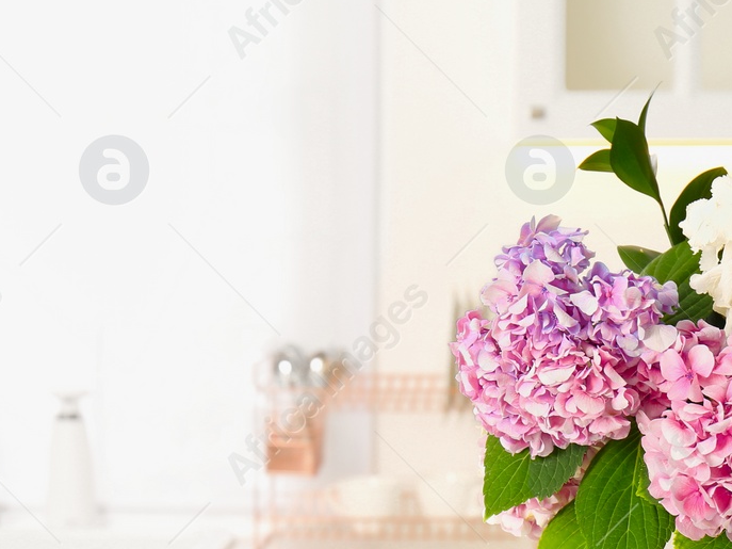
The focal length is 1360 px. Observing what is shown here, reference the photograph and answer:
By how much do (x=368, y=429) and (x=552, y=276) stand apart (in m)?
1.78

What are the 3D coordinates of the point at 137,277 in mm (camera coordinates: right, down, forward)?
(-433, 7, 2585)

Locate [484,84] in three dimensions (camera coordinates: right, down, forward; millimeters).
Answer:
(216, -346, 2547)

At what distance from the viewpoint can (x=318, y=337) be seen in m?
2.55

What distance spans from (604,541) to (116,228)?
1.90m

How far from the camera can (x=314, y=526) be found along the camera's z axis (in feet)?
7.87

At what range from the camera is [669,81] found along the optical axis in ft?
7.30

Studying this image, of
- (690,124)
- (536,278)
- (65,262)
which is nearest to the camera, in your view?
(536,278)

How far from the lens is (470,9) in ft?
8.36

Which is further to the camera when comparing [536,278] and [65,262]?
[65,262]

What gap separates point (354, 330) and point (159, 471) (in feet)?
1.52

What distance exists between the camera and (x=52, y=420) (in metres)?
2.54

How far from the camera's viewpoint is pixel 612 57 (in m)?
2.25

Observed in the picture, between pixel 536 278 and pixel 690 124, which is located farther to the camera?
pixel 690 124

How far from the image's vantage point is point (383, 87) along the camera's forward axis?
256cm

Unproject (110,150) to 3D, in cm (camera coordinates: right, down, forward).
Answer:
(-49, -23, 260)

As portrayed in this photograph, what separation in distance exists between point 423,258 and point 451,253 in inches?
2.1

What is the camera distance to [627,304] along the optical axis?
30.8 inches

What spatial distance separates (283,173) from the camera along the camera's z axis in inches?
101

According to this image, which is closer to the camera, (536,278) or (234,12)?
(536,278)

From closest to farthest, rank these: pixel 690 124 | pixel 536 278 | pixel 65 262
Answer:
1. pixel 536 278
2. pixel 690 124
3. pixel 65 262

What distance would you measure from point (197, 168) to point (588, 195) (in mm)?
727

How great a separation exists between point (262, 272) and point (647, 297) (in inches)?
70.9
